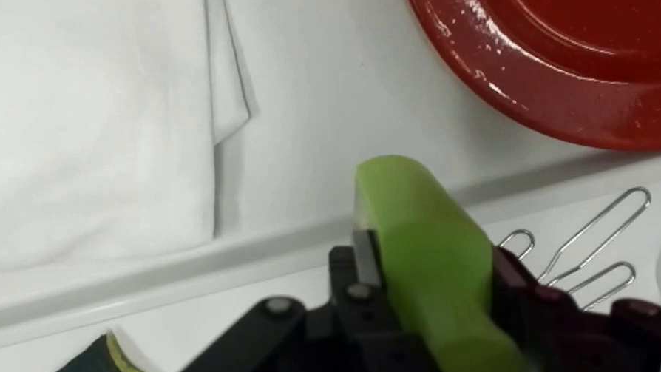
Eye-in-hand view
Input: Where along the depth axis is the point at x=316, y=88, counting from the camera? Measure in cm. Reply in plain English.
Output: The estimated depth of the point at x=316, y=88 from the camera is 29.2 cm.
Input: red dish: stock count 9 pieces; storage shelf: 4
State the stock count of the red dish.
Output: 9 pieces
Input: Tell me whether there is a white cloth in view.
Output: Yes, there is.
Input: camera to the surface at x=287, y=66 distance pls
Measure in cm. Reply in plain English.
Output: From the lens, the surface at x=287, y=66 is about 28.9 cm away.
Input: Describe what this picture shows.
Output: A dark gripper holds a green object above a white surface, with a folded white cloth, a shiny red dish and some looped metal wire nearby.
